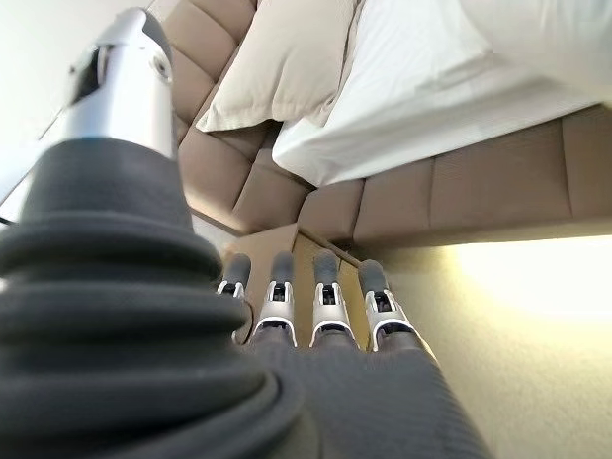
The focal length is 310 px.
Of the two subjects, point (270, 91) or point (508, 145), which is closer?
point (508, 145)

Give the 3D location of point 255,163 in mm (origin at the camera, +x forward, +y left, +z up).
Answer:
(892, 149, 196)

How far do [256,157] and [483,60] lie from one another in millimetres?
590

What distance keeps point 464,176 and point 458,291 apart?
23.9 cm

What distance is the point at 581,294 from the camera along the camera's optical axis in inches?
21.63

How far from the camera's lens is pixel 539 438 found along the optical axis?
19.82 inches

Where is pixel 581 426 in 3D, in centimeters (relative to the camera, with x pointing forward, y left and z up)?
(48.0, -37.6, -26.8)

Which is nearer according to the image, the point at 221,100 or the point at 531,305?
the point at 531,305

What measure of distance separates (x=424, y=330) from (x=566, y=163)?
0.386 meters

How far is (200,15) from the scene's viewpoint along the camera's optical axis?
876mm

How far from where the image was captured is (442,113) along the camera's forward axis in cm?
56.3

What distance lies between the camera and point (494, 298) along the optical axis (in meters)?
0.624

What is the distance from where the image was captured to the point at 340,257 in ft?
2.287

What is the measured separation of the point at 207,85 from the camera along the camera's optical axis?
865 mm

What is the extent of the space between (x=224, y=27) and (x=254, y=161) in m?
0.438

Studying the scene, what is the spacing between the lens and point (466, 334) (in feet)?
2.057

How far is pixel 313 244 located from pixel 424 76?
1.186 ft

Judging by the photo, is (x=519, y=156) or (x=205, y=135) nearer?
(x=519, y=156)

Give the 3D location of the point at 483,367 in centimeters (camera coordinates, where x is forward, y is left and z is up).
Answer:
(58.8, -30.3, -23.4)

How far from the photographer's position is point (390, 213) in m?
0.659

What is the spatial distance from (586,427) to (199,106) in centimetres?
99.2
